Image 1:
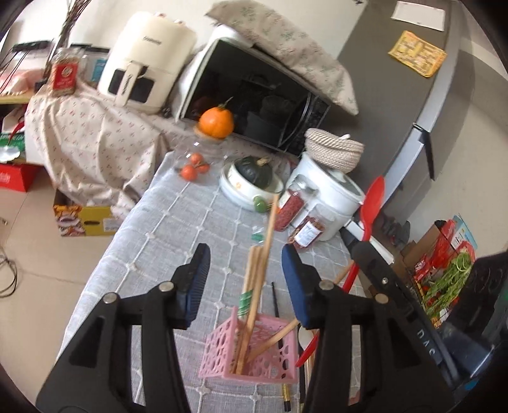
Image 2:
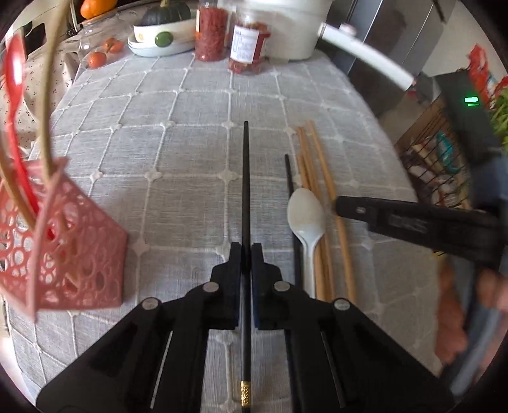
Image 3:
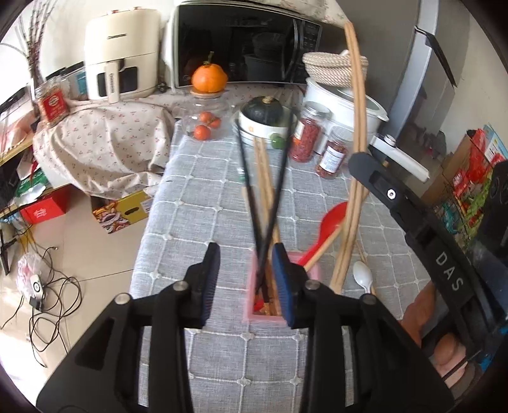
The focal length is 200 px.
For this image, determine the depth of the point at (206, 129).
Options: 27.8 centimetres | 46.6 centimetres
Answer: 46.6 centimetres
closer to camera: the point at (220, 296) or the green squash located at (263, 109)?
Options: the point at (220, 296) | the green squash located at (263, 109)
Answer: the point at (220, 296)
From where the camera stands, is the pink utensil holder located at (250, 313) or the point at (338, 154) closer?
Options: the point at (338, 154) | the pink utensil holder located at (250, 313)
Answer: the pink utensil holder located at (250, 313)
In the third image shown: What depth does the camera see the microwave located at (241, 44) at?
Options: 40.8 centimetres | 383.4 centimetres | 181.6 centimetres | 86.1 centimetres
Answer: 40.8 centimetres
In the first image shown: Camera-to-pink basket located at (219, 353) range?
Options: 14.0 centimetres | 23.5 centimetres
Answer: 14.0 centimetres
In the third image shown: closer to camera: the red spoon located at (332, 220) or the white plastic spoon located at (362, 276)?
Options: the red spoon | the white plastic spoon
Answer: the red spoon
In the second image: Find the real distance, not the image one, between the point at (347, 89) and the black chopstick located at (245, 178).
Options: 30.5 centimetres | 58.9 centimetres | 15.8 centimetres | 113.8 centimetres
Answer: 30.5 centimetres
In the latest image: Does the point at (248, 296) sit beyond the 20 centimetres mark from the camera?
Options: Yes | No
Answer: No
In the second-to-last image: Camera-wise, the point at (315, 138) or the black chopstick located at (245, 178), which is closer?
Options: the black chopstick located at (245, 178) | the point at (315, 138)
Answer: the black chopstick located at (245, 178)
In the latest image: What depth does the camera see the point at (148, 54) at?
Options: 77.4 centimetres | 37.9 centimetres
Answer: 37.9 centimetres
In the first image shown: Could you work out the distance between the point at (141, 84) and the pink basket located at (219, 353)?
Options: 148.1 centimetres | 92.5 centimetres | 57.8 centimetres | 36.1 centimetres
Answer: 57.8 centimetres
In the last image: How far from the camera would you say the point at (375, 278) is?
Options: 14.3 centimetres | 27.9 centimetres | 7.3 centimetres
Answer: 27.9 centimetres
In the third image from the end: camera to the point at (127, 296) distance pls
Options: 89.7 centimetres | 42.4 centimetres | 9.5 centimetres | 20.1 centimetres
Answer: 20.1 centimetres
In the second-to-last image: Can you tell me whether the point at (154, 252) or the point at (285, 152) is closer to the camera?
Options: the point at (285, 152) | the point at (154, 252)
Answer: the point at (154, 252)
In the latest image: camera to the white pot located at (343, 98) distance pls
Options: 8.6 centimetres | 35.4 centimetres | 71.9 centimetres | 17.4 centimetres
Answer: 35.4 centimetres
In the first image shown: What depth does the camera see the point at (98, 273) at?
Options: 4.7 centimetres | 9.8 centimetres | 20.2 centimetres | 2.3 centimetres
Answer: 20.2 centimetres
